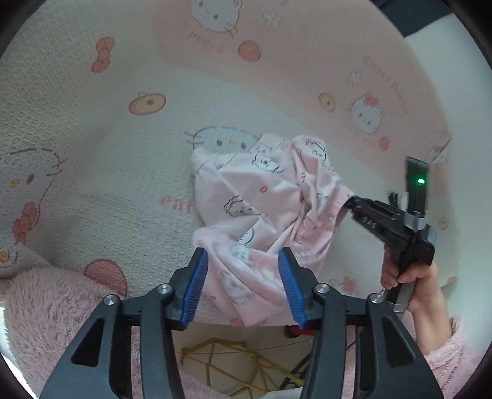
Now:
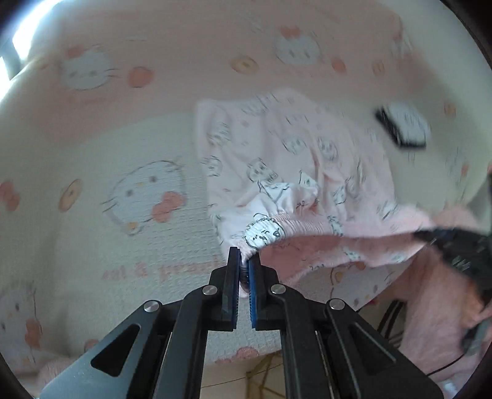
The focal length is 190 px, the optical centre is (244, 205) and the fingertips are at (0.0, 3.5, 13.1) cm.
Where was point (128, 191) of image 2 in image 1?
[217, 140]
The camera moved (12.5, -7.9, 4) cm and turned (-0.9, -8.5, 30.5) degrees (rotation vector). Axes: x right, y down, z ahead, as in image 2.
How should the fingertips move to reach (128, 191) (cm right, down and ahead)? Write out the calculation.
In image 1: (217, 140)
Lens distortion: too large to triangulate
Depth ≈ 28.1 cm
Right of the camera ≈ -19.9 cm
Down from the camera ≈ -2.4 cm
Offset = (right, down, depth) − fingertips = (-19.9, -2.4, 28.1) − (0.0, 3.5, 13.1) = (-19.9, -5.9, 15.0) cm
Between the fingers? no
